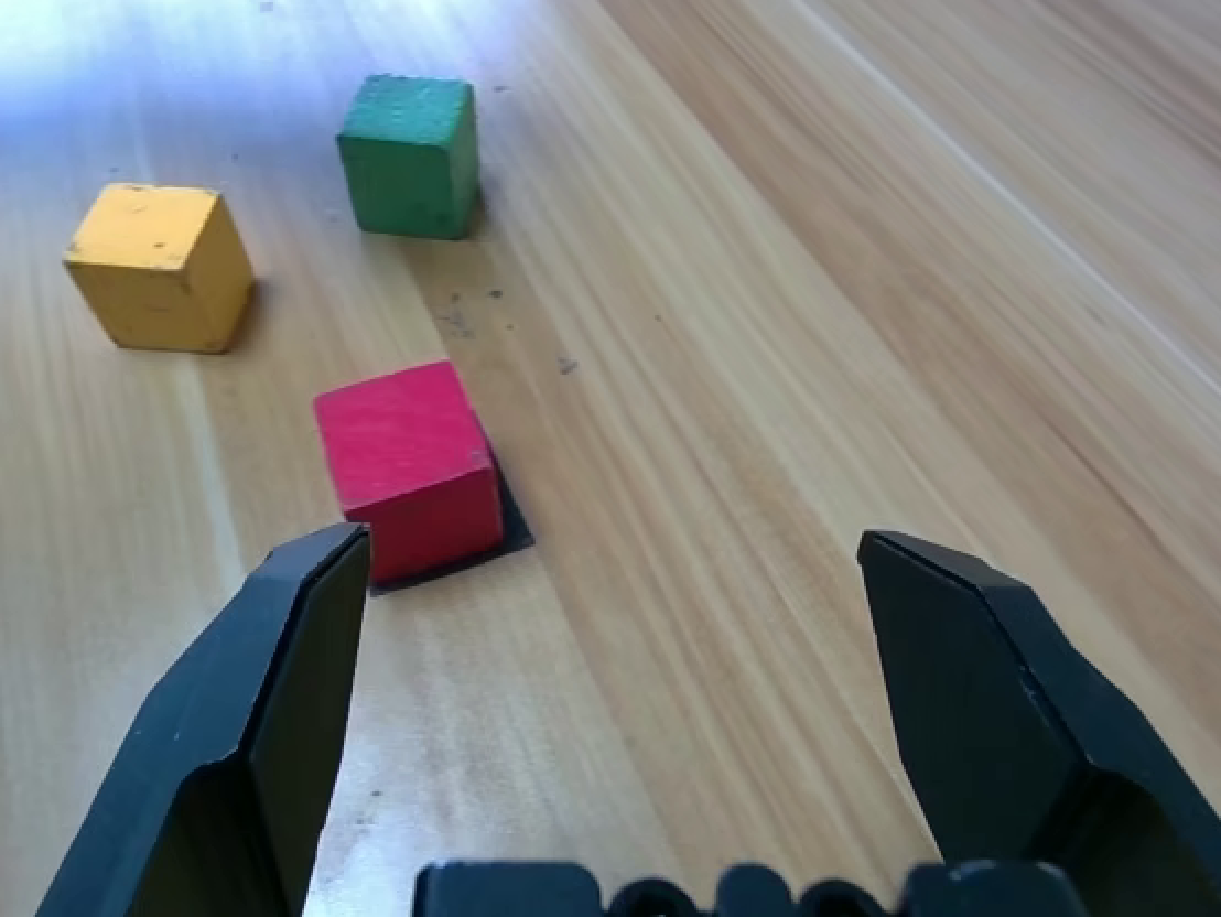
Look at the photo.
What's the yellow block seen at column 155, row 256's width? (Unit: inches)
2.3 in
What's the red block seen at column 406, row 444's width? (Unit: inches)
1.6 in
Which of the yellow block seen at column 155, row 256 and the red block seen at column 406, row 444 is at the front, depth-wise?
The red block
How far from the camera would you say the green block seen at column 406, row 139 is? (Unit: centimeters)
29.4 cm
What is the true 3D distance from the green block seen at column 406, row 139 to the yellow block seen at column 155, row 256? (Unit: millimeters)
91 mm
